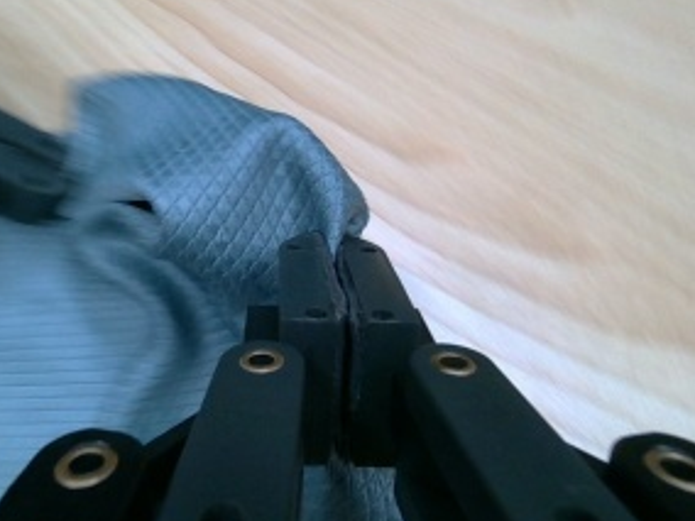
**Question:** The cloth at pixel (219, 199) is how far from pixel (622, 179)?
**Answer:** I get 5.1 in.

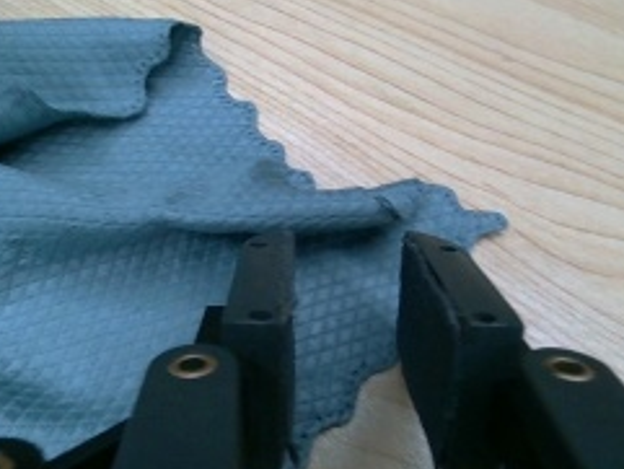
**Question:** Pixel (547, 379) is how far from pixel (99, 11)?
**Answer:** I get 5.6 in.

